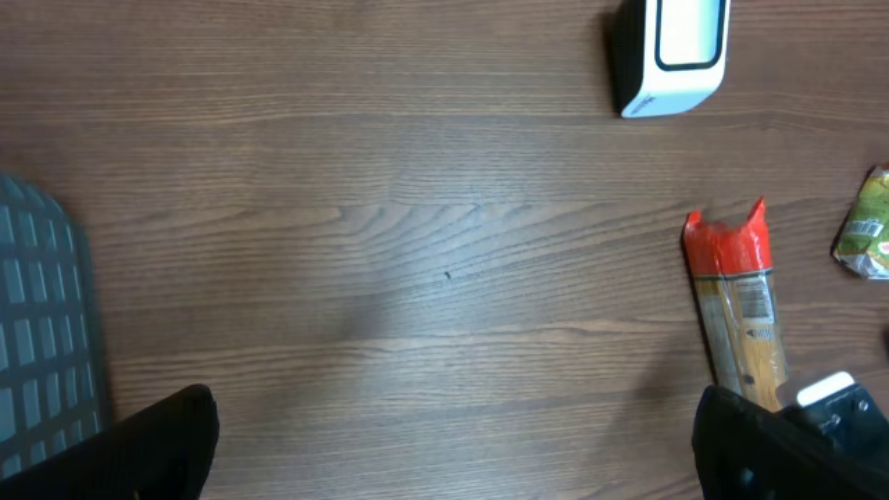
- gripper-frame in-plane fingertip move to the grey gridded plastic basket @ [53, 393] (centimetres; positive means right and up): [-24.9, -13.3]
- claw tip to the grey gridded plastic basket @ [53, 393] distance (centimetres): 31.6
